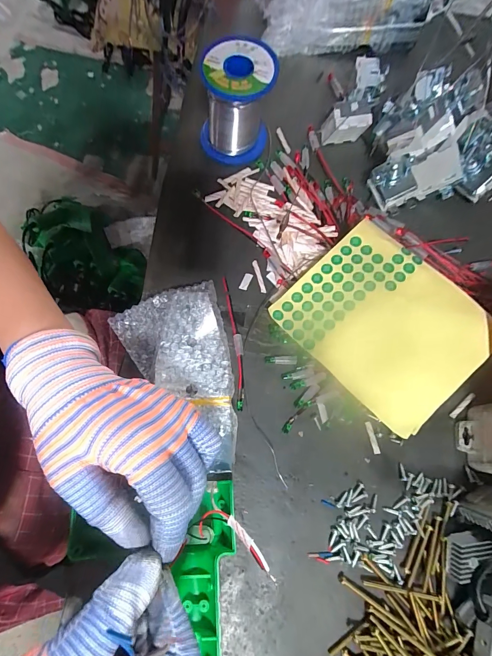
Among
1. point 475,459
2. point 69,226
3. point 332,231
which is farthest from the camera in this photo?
point 69,226

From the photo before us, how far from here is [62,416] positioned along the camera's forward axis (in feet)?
0.49

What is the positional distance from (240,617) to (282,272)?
287 mm

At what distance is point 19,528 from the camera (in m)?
0.23

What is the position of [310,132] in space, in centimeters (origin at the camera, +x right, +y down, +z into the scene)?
(6.0, -19.0, 37.7)

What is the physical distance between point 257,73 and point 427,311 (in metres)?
0.25

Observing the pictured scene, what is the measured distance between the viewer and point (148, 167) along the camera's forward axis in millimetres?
1383

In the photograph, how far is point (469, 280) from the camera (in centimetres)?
33.2

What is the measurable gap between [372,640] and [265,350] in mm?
235

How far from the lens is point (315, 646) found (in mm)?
206

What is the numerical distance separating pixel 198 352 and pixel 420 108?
0.912 feet

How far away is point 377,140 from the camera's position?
0.36 metres

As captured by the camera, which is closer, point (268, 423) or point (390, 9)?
point (268, 423)

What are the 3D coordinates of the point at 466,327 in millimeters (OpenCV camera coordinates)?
(176, 6, 285)

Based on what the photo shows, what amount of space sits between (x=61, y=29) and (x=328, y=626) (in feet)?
7.28

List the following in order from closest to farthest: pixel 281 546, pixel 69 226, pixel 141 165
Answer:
1. pixel 281 546
2. pixel 69 226
3. pixel 141 165

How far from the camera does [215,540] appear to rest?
211mm

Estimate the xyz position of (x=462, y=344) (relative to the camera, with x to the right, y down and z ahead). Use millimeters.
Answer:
(171, 20, 279)

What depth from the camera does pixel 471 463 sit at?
268 millimetres

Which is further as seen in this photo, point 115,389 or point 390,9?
point 390,9

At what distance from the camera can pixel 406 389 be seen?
0.27 metres

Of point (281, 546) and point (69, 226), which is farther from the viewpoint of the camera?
point (69, 226)

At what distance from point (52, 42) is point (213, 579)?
7.245 ft
